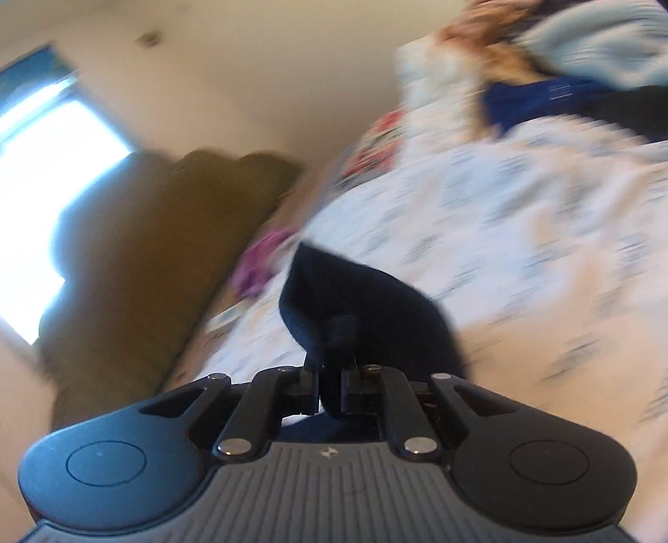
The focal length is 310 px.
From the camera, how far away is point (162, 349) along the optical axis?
42.41 inches

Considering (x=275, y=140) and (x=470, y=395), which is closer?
(x=470, y=395)

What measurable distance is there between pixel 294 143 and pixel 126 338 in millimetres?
1436

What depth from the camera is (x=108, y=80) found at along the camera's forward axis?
134.8 cm

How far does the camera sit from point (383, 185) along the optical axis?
0.385 m

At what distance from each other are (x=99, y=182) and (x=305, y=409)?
5.047 ft

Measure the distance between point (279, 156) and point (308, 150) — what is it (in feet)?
0.766

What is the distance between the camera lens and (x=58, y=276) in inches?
34.02

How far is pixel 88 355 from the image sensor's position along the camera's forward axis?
0.858 meters

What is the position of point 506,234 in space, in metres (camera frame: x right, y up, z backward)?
(0.126, 0.028, -0.206)

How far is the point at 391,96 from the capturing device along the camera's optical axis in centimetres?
141.9

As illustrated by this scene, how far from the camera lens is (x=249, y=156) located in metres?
1.819

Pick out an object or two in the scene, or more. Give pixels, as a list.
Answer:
- navy sleeve cuff (354, 313)

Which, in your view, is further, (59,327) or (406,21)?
(406,21)

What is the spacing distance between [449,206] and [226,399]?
0.254 metres

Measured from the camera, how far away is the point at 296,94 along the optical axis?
158.5 cm

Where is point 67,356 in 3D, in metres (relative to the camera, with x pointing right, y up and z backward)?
(-0.947, -0.294, -0.798)

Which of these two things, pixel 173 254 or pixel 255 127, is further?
pixel 255 127
